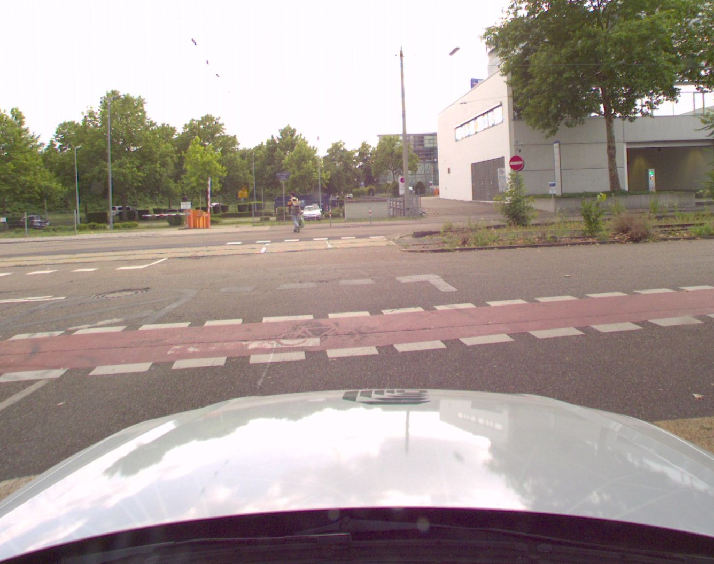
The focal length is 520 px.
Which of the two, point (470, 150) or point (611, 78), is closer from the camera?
point (611, 78)

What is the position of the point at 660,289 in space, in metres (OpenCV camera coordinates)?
(4.29, 0.09, 7.26)

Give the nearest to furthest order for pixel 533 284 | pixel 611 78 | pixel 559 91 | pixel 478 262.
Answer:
pixel 533 284 < pixel 478 262 < pixel 559 91 < pixel 611 78

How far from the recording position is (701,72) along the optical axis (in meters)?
27.2

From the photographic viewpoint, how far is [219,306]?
7.37 m

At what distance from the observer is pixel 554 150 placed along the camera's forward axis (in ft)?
118

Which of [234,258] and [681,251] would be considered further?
[234,258]

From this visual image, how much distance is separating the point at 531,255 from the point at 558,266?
1.71m

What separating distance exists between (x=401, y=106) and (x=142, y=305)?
24323 millimetres

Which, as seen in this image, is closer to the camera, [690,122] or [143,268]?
[143,268]

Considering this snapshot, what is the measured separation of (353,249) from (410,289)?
7011 mm

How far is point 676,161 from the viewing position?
139 feet

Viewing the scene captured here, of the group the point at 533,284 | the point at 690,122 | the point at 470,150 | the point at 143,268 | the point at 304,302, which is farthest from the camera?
the point at 470,150

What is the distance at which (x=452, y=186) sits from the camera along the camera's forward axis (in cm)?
5323

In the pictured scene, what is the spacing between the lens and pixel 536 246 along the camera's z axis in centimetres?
1317

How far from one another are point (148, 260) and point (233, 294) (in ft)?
23.9

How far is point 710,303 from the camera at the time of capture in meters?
6.28

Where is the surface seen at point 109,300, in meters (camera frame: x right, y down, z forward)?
(-3.87, 0.25, 8.50)

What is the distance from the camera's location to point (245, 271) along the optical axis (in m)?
11.1

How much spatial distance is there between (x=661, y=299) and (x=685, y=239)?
839 centimetres

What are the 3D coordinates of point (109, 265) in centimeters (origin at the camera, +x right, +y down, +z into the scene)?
(-631, -47, 1370)

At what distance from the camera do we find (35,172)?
59.7m

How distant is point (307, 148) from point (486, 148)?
103ft
